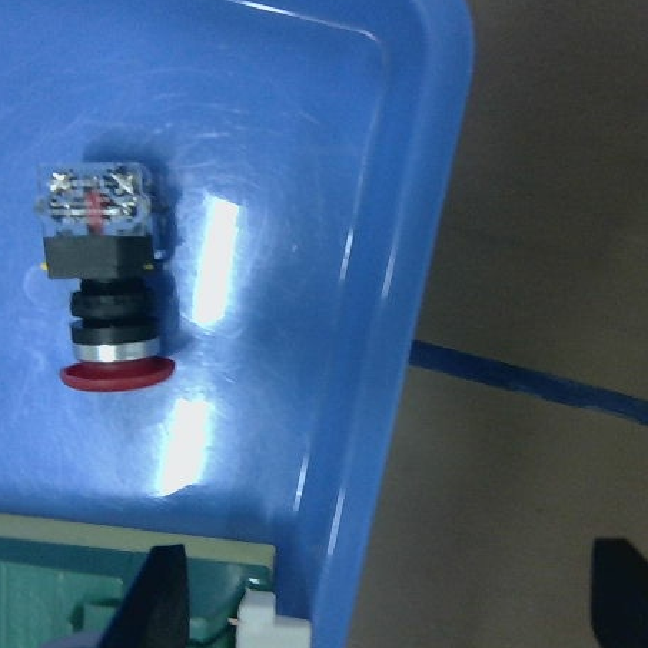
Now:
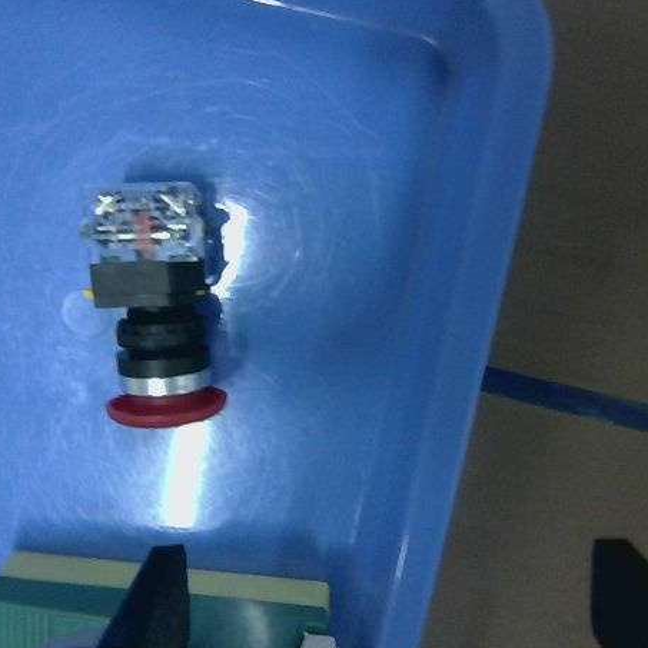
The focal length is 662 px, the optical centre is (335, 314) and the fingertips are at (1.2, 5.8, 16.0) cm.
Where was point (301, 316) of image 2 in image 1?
[247, 292]
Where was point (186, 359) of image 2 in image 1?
[135, 328]
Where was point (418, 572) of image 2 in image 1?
[350, 538]
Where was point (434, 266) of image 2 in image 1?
[366, 252]
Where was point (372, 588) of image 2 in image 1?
[312, 552]
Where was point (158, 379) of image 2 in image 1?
[108, 346]
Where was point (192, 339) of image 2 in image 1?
[140, 310]
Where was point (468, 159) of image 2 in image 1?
[398, 151]
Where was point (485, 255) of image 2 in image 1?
[411, 242]
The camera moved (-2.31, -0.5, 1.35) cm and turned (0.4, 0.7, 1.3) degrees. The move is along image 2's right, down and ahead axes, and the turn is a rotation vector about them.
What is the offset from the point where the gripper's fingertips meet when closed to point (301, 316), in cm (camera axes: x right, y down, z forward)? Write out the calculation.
In image 1: (247, 292)
Lens distortion: small
Without the rotation = (247, 292) rotated by (-0.4, -0.7, -1.3) degrees = (238, 299)
Disparity in x = 238 - 301 = -63 px
Pixels from centre = 238 - 335 = -97 px
Depth = (focal length · move right - pixels from centre · move ahead) / disparity = (662 · (-2.31) - (-97) · 1.35) / (-63) = (-1529.22 - (-130.95)) / (-63) = -1398.27 / (-63) = 22.2 cm
Right of the camera = (x - centre x) · depth / focal length = (301 - 335) · 22.2 / 662 = -1.1 cm
Down from the camera = (y - centre y) · depth / focal length = (316 - 314) · 22.2 / 662 = 0.1 cm
From the fingertips = (right, down, depth) - fingertips = (-1.1, 0.1, 22.2) - (1.2, 5.8, 16.0) = (-2.3, -5.7, 6.2) cm
Between the fingers? no
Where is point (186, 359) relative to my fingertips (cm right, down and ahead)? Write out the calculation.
In image 1: (135, 328)
Lens distortion: small
Without the rotation = (135, 328) rotated by (-0.4, -0.7, -1.3) degrees = (127, 337)
Disparity in x = 127 - 186 = -59 px
Pixels from centre = 127 - 335 = -208 px
Depth = (focal length · move right - pixels from centre · move ahead) / disparity = (662 · (-2.31) - (-208) · 1.35) / (-59) = (-1529.22 - (-280.8)) / (-59) = -1248.42 / (-59) = 21.2 cm
Right of the camera = (x - centre x) · depth / focal length = (186 - 335) · 21.2 / 662 = -4.8 cm
Down from the camera = (y - centre y) · depth / focal length = (359 - 314) · 21.2 / 662 = 1.4 cm
From the fingertips = (right, down, depth) - fingertips = (-4.8, 1.4, 21.2) - (1.2, 5.8, 16.0) = (-6.0, -4.4, 5.2) cm
Between the fingers? no
